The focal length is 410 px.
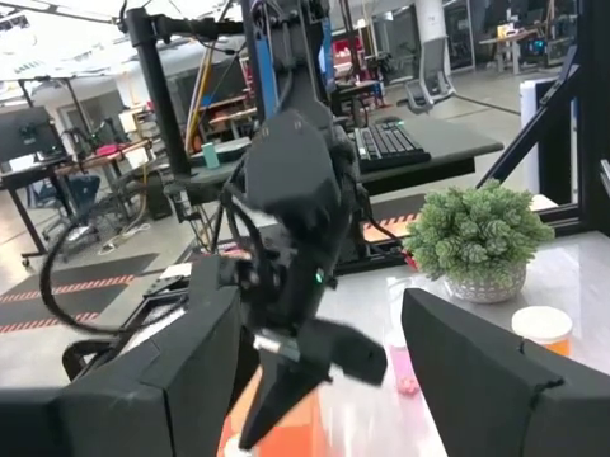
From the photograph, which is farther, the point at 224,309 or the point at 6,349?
the point at 6,349

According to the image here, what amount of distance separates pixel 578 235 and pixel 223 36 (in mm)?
911

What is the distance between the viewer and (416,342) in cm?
9.8

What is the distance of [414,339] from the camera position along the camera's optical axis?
9.9 cm

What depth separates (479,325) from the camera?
0.270 ft

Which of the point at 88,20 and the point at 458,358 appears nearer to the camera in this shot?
the point at 458,358

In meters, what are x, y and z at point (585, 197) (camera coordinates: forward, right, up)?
(0.595, 0.394, 0.044)

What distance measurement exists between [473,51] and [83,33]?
4324 mm

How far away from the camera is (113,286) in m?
2.941

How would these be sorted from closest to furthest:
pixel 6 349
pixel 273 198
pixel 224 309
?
1. pixel 224 309
2. pixel 273 198
3. pixel 6 349

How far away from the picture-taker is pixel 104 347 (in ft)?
1.935

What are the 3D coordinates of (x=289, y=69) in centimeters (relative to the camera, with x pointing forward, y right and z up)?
(41.1, -1.7, 15.9)

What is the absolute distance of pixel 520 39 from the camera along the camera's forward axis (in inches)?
188.12

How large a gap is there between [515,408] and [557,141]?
5.695 ft

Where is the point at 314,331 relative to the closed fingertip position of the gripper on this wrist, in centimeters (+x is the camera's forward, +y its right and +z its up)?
(15.5, 0.1, -4.6)

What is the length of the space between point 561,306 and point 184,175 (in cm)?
80.2

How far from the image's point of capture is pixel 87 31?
4.259 m

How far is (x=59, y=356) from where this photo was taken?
7.272ft

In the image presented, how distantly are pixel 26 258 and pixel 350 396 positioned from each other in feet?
15.559

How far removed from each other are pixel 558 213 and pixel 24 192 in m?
4.361

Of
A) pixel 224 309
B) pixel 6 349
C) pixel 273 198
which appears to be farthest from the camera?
pixel 6 349

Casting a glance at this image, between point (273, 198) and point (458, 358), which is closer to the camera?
point (458, 358)

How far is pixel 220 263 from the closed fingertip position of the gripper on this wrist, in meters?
0.187

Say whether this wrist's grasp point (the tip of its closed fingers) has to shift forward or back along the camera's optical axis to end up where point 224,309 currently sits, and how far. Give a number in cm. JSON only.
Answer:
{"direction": "back", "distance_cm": 2.0}

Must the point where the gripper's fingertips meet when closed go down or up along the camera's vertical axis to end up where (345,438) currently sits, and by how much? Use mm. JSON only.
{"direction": "down", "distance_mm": 172}

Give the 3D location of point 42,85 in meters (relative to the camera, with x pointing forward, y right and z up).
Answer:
(4.366, -2.887, 1.571)

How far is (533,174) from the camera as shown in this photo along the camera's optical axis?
1636 millimetres
